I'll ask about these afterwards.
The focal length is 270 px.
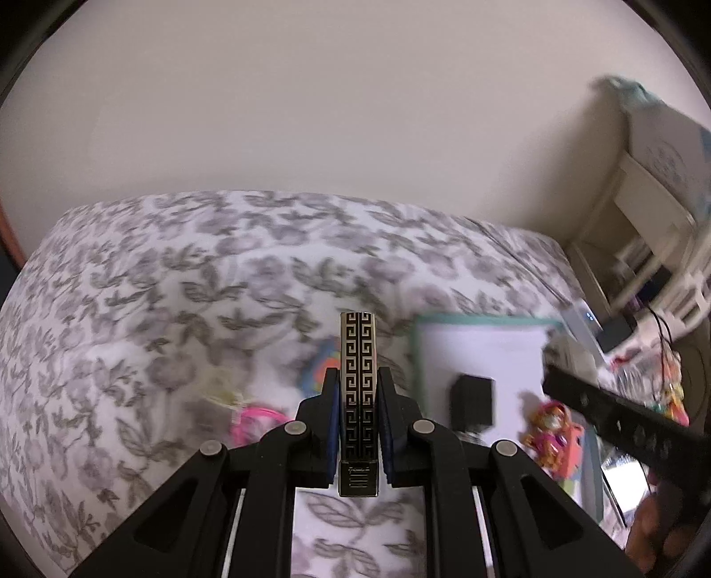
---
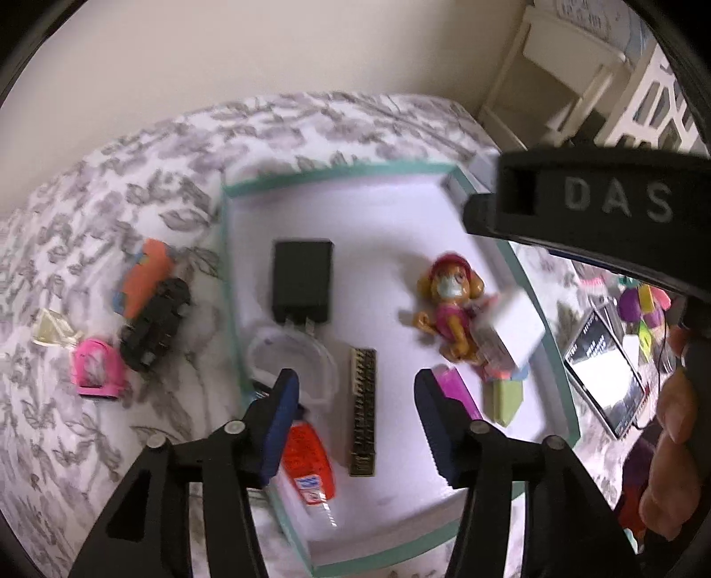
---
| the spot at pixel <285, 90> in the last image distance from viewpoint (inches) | 12.6 |
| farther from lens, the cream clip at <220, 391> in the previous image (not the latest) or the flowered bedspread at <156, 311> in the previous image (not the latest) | flowered bedspread |
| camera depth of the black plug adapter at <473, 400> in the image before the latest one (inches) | 9.0 |
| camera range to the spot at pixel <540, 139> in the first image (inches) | 13.4 |
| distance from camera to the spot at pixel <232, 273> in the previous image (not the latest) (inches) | 12.8 |
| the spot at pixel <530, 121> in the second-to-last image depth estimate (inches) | 12.6 |
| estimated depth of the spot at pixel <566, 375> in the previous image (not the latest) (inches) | 4.7 |
